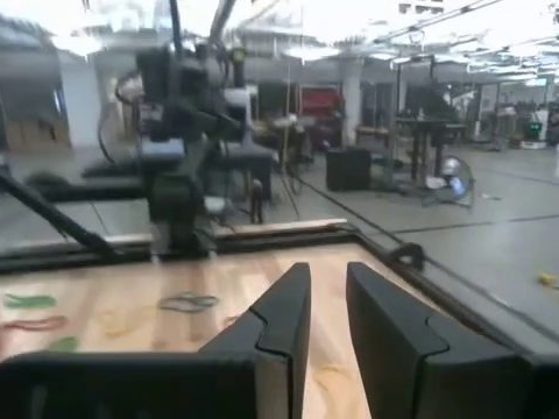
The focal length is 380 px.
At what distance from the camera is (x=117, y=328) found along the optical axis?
0.509m

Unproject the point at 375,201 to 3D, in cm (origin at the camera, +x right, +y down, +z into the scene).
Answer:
(117.5, -9.1, 457.9)

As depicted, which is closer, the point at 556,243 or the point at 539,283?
the point at 539,283

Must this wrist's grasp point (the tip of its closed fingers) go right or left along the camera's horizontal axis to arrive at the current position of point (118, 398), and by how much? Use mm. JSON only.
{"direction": "left", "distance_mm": 30}

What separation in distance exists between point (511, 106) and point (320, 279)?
546.1 cm

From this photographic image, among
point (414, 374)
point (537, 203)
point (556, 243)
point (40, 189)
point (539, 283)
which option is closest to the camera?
point (414, 374)

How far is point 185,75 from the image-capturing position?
1.874 feet

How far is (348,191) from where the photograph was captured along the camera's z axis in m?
5.075

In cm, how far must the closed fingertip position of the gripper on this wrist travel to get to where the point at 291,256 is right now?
64.9

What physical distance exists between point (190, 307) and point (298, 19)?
4.932 meters

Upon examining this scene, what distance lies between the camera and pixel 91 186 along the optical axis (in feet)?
3.781

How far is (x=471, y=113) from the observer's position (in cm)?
496.7

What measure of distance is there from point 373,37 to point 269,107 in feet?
5.288

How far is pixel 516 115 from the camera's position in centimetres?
493.8

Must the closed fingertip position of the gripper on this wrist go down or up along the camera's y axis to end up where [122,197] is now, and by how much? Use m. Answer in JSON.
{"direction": "up", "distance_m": 0.057}

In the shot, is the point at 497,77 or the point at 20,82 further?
the point at 497,77

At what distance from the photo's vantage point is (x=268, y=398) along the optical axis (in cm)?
3.9

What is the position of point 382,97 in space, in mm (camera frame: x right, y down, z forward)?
(1375, -1496, 4988)

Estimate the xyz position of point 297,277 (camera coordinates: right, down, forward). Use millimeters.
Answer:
(5, 17, 93)

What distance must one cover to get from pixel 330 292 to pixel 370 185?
466.1cm

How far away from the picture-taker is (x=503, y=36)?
4765 millimetres

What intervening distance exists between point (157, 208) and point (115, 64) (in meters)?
4.030

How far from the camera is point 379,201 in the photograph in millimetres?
4578

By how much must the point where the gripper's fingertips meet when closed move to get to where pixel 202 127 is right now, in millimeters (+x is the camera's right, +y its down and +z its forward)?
(-126, -138, 442)

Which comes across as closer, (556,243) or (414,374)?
(414,374)

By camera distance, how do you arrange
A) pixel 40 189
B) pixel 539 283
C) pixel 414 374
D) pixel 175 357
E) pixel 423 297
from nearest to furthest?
pixel 175 357
pixel 414 374
pixel 423 297
pixel 40 189
pixel 539 283

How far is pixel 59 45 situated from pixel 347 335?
462.4 centimetres
